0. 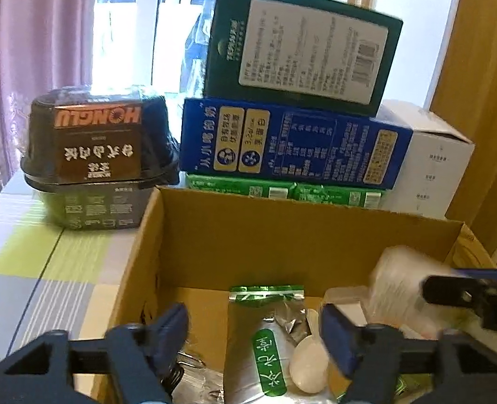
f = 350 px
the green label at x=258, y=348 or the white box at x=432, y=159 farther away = The white box
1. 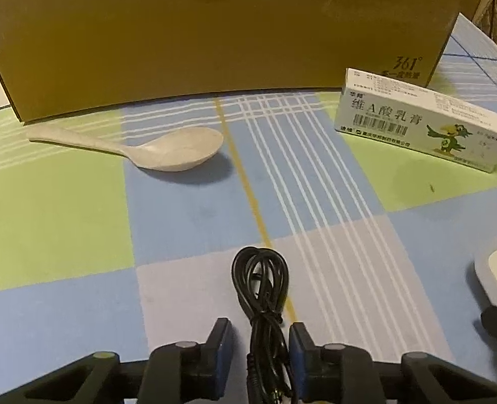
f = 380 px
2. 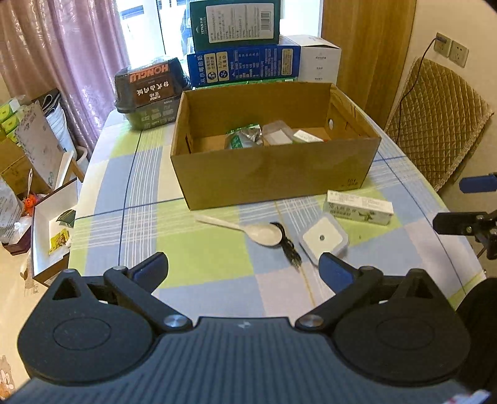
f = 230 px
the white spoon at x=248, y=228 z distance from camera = 37.4 cm
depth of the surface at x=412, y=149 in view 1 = 24.7 cm
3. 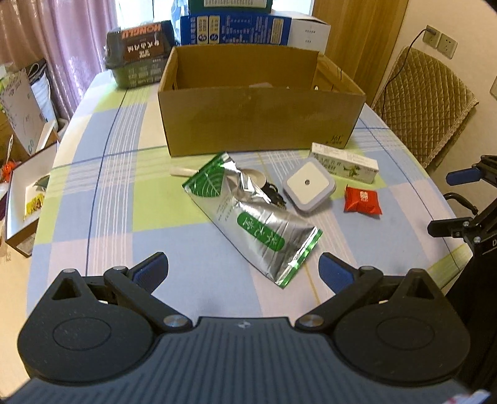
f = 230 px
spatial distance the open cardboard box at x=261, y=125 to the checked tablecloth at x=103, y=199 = 28.0 cm
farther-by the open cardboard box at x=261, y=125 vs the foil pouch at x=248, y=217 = 8.6 cm
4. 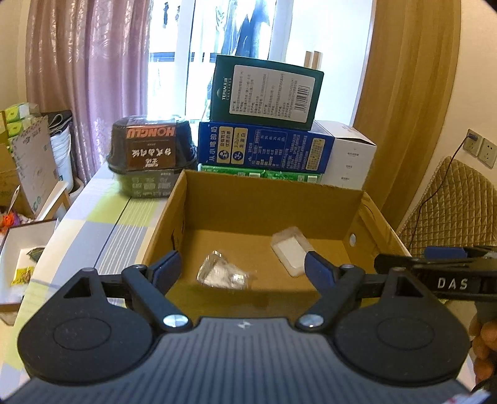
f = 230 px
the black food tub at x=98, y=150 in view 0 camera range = 36.6 cm
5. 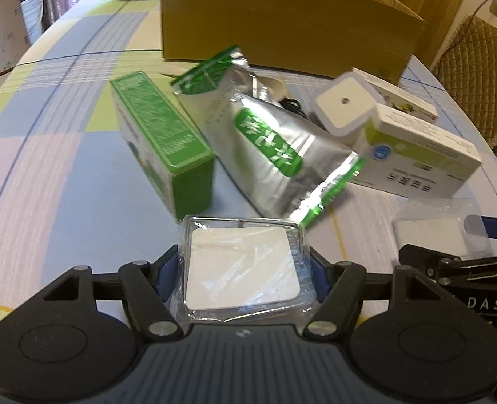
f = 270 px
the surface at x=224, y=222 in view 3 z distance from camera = 28.7 cm
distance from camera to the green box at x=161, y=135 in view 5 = 14.9 cm
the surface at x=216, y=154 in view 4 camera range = 45.1 cm
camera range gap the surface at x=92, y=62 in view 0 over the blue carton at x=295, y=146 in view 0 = 77.7 cm
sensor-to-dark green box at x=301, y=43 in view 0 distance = 33.3 cm
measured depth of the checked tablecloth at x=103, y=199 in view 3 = 31.9 cm
